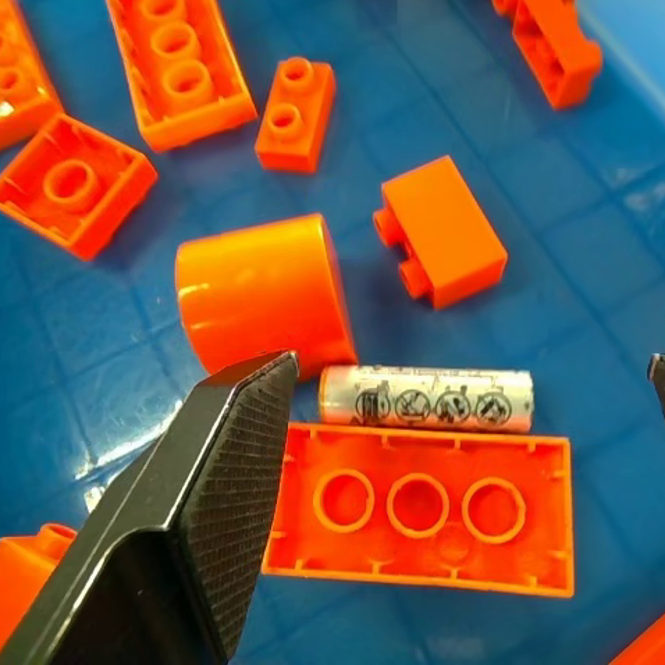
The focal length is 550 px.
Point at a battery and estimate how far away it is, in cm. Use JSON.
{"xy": [358, 394], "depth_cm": 12.7}
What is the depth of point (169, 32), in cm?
16.9
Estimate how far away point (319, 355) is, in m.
0.128
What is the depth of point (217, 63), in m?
0.170
